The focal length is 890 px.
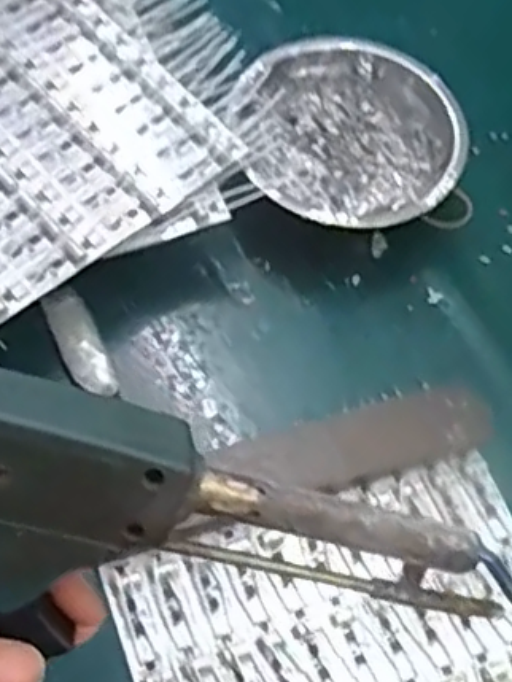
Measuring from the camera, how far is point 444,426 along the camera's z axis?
0.437 metres

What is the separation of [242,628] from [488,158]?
31.7 cm

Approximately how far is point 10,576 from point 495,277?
14.11 inches

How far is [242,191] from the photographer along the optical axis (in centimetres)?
46.7

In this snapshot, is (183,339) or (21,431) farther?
(183,339)

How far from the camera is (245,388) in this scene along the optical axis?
45.9cm

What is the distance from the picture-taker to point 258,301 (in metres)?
0.485

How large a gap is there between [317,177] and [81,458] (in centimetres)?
34.8

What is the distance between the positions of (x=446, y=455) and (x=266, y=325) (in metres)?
0.117

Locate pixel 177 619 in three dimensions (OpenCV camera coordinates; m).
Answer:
(-0.036, 0.128, 0.393)

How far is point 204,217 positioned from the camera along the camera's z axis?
1.510 ft

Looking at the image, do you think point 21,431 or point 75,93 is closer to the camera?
point 21,431

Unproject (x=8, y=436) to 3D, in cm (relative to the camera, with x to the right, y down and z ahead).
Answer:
(-5.6, 2.2, 19.9)

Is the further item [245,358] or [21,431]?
[245,358]

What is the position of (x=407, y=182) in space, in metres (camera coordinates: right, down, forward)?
(0.085, -0.087, 0.520)

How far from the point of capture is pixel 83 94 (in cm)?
48.0

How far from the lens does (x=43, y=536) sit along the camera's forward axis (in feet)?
0.709

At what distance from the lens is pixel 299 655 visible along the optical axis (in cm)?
38.6

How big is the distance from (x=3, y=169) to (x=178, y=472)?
0.964 ft

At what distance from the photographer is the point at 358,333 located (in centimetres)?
48.2

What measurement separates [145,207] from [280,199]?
0.071 m
